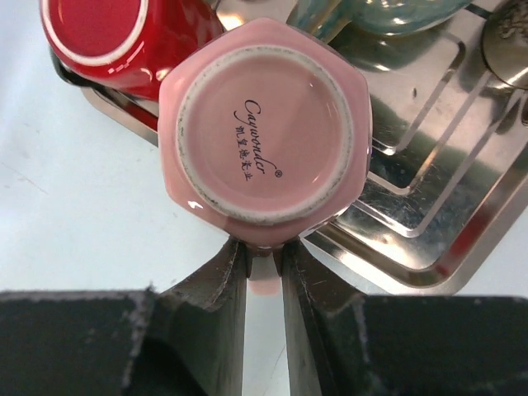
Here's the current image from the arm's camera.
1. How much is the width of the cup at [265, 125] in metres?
0.065
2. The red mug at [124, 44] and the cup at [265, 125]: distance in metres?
0.134
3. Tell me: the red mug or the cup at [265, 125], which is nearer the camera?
cup
